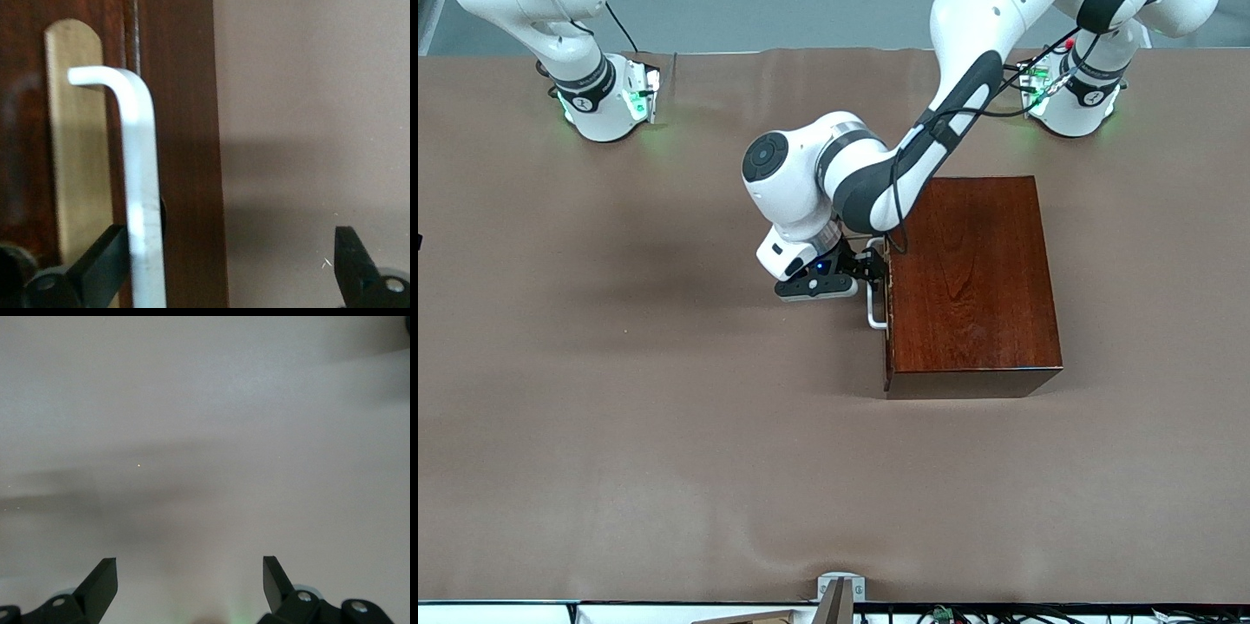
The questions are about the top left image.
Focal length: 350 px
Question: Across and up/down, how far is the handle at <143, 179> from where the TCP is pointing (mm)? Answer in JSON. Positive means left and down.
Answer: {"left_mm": 31, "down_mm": -39}

